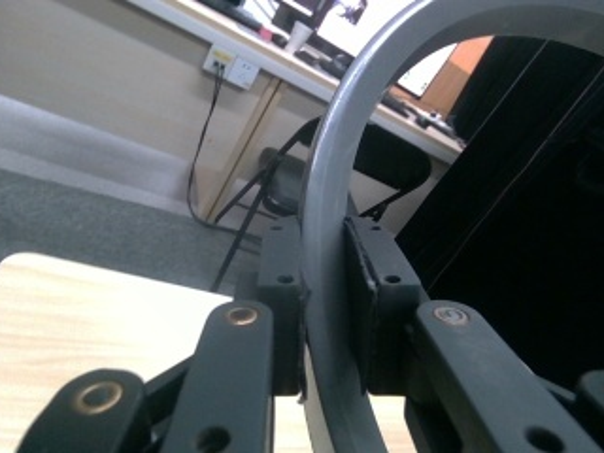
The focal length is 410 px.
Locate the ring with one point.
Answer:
[327,170]

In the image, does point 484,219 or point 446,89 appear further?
point 446,89

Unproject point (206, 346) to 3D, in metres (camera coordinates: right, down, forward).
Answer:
(-0.015, 0.018, 0.062)

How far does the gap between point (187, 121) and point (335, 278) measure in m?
1.446

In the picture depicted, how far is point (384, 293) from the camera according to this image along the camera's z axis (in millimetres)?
76

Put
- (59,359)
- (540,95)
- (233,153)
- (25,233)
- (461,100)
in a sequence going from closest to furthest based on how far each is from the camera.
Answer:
(59,359) < (25,233) < (540,95) < (233,153) < (461,100)

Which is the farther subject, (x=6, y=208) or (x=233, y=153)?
(x=233, y=153)

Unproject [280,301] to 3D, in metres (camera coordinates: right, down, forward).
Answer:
(-0.004, 0.014, 0.077)

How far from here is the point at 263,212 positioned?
182.3cm

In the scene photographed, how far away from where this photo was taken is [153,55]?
1.266 meters

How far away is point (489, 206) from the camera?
1.553 m

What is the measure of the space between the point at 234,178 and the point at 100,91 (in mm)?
567

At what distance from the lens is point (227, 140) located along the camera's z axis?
153.6cm

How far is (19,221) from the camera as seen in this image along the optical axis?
122.2 centimetres

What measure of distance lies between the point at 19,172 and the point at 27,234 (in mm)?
315

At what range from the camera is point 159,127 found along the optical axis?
4.648ft

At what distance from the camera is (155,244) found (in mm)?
1471

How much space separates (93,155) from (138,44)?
0.495 metres
